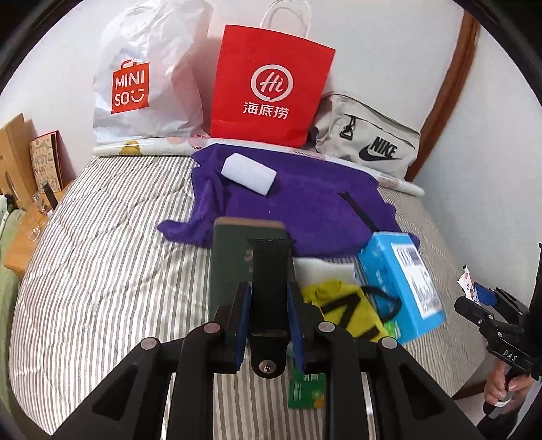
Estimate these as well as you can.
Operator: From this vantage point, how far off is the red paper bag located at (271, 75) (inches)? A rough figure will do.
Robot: around 13 inches
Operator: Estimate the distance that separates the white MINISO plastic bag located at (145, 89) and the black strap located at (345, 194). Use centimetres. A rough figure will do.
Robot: around 44 centimetres
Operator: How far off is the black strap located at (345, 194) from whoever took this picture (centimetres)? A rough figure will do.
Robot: around 40 centimetres
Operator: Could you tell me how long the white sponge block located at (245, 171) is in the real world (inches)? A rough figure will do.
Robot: around 3 inches
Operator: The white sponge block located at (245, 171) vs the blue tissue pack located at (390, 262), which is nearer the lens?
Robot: the blue tissue pack
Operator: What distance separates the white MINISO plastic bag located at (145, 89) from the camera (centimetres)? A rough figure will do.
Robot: around 25 centimetres
